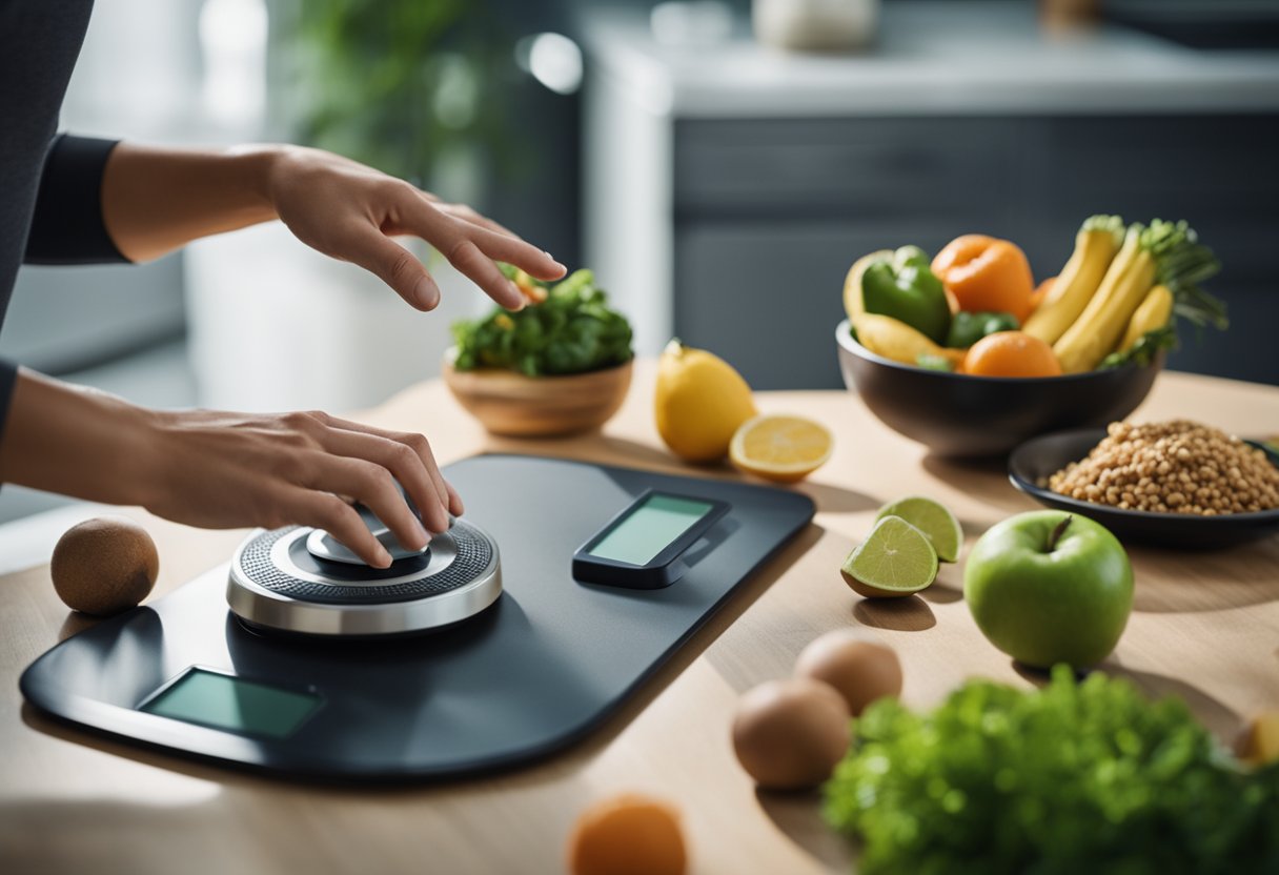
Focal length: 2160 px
Determine the distance from the green leafy vegetable at 548,331 to the dark bowl at 987,402. Roughly is fine. Answer in a sentence.

My estimate is 0.3 meters.

Which would measure longer end to end, the green leafy vegetable at 548,331 or the bowl of fruit at 1019,331? Answer in a sentence.

The bigger one is the bowl of fruit.

Determine the length of the dark bowl at 987,402. Roughly is fine. Tell me briefly.

Best guess, 0.2 meters.

